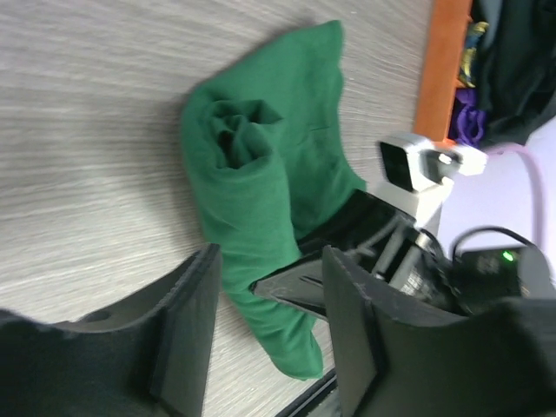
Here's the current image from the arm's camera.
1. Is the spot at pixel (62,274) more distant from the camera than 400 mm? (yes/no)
no
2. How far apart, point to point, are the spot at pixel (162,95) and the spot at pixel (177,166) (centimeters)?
Roughly 4.6 cm in a straight line.
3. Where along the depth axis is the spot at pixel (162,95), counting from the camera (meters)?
I'd say 0.211 m.
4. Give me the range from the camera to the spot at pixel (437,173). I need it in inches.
Close to 10.0 in.
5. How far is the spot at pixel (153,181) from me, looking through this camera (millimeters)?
Close to 218 mm.
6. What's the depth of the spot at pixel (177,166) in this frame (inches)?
Maybe 9.0 in.
